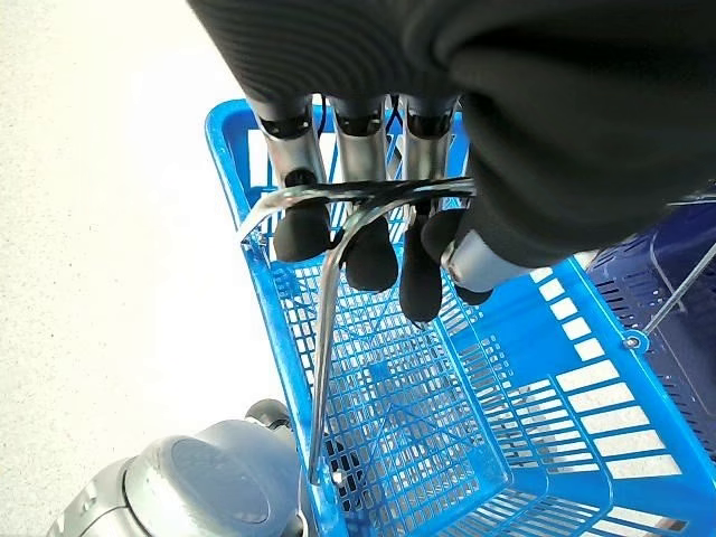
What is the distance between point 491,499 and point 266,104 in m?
0.442

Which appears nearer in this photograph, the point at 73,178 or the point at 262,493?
the point at 262,493

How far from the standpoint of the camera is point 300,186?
0.118 meters

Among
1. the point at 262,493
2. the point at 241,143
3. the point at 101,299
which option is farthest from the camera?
the point at 101,299

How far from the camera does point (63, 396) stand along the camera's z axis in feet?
1.718

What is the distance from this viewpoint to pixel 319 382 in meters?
0.165

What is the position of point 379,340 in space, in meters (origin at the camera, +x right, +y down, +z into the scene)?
(0.018, 0.066, 0.443)

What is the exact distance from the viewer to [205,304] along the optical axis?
612mm

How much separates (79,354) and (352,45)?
67.3 cm

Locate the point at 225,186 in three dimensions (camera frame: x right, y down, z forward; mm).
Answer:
(-99, -73, 249)

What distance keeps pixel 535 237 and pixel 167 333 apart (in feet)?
2.087

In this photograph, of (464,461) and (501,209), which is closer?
(501,209)

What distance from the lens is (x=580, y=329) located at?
331 millimetres

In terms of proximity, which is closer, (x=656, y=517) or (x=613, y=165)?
(x=613, y=165)

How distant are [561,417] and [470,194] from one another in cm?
33.3

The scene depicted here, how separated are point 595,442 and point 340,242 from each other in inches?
14.03

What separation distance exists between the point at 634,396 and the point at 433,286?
0.257m

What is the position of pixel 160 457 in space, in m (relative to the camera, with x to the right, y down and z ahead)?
(-0.108, 0.089, 0.185)

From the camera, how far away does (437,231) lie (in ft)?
0.393

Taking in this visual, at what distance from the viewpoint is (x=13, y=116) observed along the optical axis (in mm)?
632

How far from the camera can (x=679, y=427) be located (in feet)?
0.863

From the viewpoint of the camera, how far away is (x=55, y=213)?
1.968 ft

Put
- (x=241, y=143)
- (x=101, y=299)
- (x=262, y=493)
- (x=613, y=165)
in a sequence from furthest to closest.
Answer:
(x=101, y=299) > (x=241, y=143) > (x=262, y=493) > (x=613, y=165)
